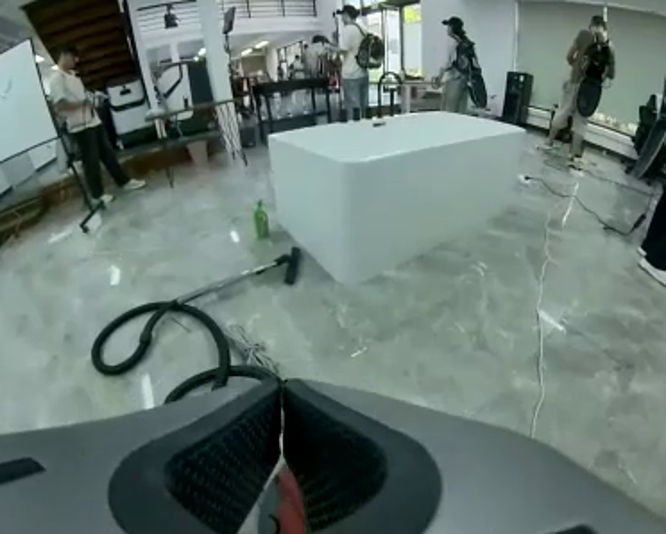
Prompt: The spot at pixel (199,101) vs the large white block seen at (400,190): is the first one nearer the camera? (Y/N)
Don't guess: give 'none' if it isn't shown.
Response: N.

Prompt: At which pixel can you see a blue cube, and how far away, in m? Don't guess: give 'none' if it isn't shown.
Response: none

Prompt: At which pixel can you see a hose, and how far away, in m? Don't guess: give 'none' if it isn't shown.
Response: (154,314), 1.02 meters

